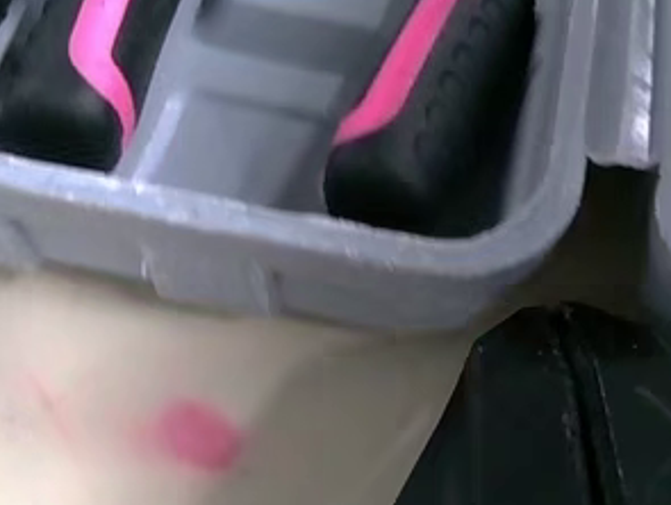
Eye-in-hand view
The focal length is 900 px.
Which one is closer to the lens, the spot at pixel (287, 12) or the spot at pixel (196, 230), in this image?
The spot at pixel (196, 230).
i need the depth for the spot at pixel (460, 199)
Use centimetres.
Approximately 8.7 cm.
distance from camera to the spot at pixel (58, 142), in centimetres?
Approximately 9.1 cm.
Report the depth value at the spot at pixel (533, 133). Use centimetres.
Approximately 8.8 cm.
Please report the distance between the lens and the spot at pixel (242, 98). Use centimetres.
Approximately 10.7 cm.
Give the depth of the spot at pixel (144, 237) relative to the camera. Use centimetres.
Approximately 8.4 cm.
